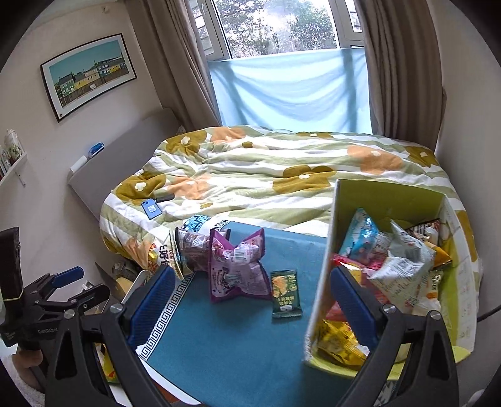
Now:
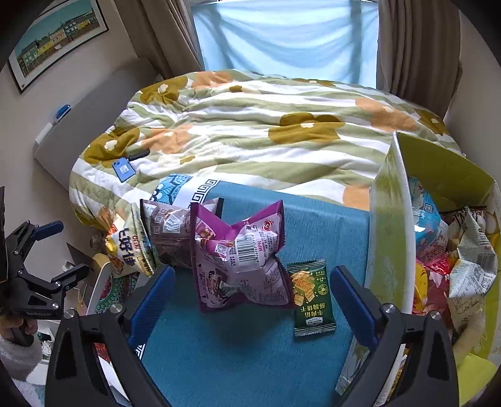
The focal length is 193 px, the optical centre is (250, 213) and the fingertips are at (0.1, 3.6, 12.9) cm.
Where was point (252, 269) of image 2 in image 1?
[242, 264]
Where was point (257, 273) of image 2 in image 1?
[245, 267]
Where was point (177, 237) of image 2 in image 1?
[200, 250]
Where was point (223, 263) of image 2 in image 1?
[226, 261]
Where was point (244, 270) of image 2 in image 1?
[238, 264]
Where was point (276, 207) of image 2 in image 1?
[259, 231]
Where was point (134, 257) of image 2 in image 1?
[169, 263]
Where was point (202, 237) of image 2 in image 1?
[216, 248]
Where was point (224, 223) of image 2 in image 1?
[230, 244]
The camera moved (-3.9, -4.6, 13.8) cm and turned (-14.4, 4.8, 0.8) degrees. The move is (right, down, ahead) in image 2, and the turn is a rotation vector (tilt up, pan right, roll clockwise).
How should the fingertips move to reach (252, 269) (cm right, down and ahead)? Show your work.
Match in image 1: (242, 264)
Lens distortion: small
Without the rotation = (242, 264) rotated by (14.4, -4.8, -0.8) degrees = (227, 215)
Disparity in y = 215 - 269 = -54 px
Pixels from centre = 215 - 213 = 2 px
Depth = (focal length * move down - pixels from centre * move ahead) / disparity = (193 * (-4.6) - 2 * 13.8) / (-54) = (-887.8 - 27.6) / (-54) = -915.4 / (-54) = 17.0 cm
Right of the camera = (x - centre x) * depth / focal length = (252 - 250) * 17.0 / 193 = 0.2 cm
Down from the camera = (y - centre y) * depth / focal length = (269 - 213) * 17.0 / 193 = 4.9 cm
From the fingertips = (right, down, depth) - fingertips = (0.2, 4.9, 17.0) - (0.1, 3.6, 12.9) = (0.1, 1.3, 4.1) cm
Would the fingertips close on that exact spot? no
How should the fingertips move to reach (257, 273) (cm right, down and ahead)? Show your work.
Match in image 1: (245, 267)
Lens distortion: small
Without the rotation = (245, 267) rotated by (14.4, -4.8, -0.8) degrees = (230, 217)
Disparity in y = 217 - 273 = -56 px
Pixels from centre = 217 - 213 = 4 px
Depth = (focal length * move down - pixels from centre * move ahead) / disparity = (193 * (-4.6) - 4 * 13.8) / (-56) = (-887.8 - 55.2) / (-56) = -943 / (-56) = 16.8 cm
Right of the camera ≈ 0.7 cm
Down from the camera ≈ 5.4 cm
From the fingertips = (right, down, depth) - fingertips = (0.7, 5.4, 16.8) - (0.1, 3.6, 12.9) = (0.6, 1.8, 3.9) cm
Would the fingertips close on that exact spot? no
